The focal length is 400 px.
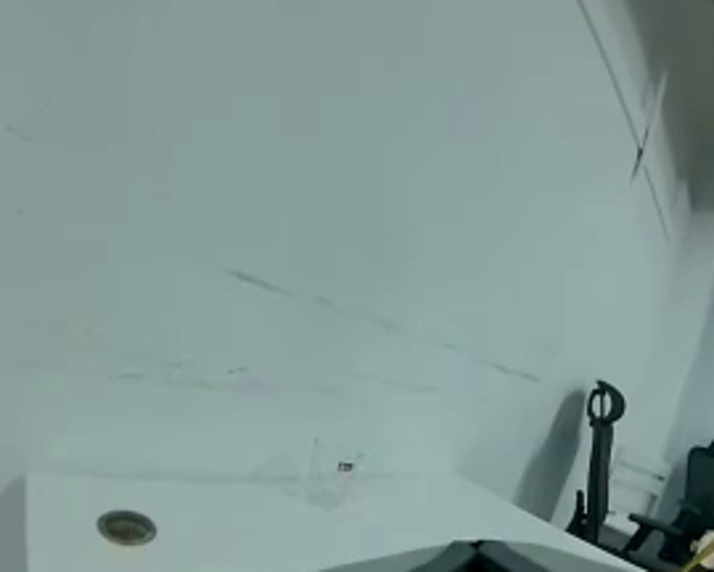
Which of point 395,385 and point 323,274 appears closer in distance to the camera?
point 323,274

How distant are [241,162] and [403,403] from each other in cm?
55.4

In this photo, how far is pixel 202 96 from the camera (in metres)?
0.537

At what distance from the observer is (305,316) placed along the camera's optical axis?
678mm

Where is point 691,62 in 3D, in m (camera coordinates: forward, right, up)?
(1.785, 1.923, 1.516)

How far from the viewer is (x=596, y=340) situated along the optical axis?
4.723 feet

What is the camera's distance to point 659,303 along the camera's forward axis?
2.053 meters

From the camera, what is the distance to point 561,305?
1.200 m

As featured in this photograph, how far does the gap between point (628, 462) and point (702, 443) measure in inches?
20.13

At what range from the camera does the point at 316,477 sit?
2.223 feet

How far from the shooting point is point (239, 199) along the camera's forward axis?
1.943ft

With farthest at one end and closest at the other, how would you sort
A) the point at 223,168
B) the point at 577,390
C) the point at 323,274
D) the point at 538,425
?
the point at 577,390 → the point at 538,425 → the point at 323,274 → the point at 223,168

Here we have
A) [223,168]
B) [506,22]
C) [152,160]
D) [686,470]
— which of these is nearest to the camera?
[152,160]

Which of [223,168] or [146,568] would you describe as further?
[223,168]

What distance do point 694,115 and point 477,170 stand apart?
94.72 inches

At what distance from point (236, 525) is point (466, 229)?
0.713 m

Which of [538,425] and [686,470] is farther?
[686,470]

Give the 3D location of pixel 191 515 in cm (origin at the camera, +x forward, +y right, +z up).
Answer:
(48.8, -23.4, -28.8)

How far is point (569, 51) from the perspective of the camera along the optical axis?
1.002 m

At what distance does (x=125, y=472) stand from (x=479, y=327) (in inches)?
30.76

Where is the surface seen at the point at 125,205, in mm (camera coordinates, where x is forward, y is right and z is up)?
(508, -293, 104)

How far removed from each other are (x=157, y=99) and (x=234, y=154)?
0.410 ft

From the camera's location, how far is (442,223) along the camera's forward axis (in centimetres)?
82.7
